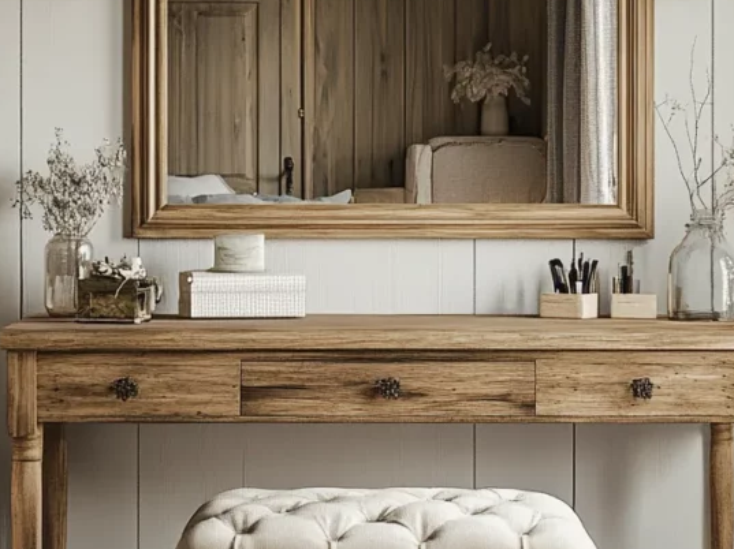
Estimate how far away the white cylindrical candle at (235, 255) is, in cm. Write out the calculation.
Edges: (213, 252), (265, 252)
Real span ≈ 10.3 cm
Span in the image = 265 − 213 = 52 px
Focal length ≈ 1430 px
Depth = focal length × real span / span in the image = 1430 × 10.3 / 52 = 283.3 cm
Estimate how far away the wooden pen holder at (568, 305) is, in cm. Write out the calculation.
Edges: (538, 305), (598, 306)
Real span ≈ 12.3 cm
Span in the image = √((598 − 538)² + (306 − 305)²) = 60 px
Depth = focal length × real span / span in the image = 1430 × 12.3 / 60 = 293.1 cm
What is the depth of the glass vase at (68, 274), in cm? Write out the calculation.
Edges: (68, 234), (65, 316)
Real span ≈ 16.5 cm
Span in the image = √((68 − 65)² + (316 − 234)²) = 82 px
Depth = focal length × real span / span in the image = 1430 × 16.5 / 82 = 287.7 cm
